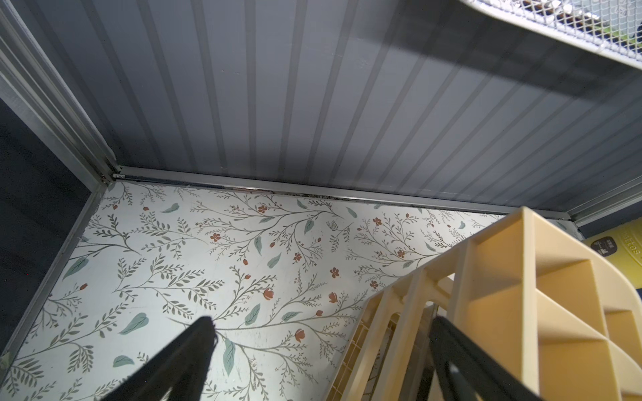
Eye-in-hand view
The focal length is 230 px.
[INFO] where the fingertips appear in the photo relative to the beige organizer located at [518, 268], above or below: Below.
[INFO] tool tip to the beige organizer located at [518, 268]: 5.2 inches.
